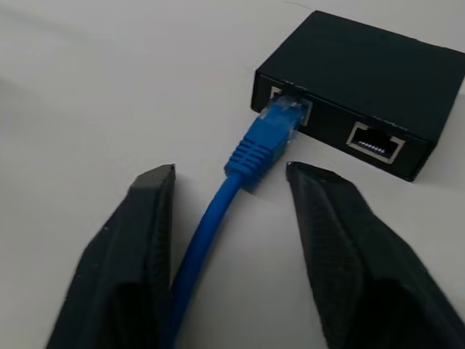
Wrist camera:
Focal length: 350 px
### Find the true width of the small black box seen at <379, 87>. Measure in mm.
58 mm, roughly.

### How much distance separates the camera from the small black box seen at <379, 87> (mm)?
The camera is 113 mm from the small black box seen at <379, 87>.

